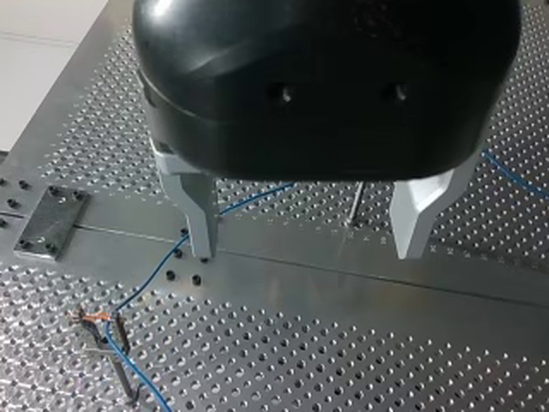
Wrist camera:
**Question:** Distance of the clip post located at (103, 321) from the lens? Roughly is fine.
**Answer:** The camera is 39 cm from the clip post located at (103, 321).

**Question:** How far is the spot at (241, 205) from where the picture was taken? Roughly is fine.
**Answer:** Estimated at 65 cm.

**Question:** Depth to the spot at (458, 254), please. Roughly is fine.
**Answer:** Close to 63 cm.

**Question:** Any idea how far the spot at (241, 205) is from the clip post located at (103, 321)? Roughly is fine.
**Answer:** Just about 29 cm.

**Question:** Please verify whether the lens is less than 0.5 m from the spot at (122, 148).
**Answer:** no

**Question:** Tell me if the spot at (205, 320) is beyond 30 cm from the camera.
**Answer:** yes

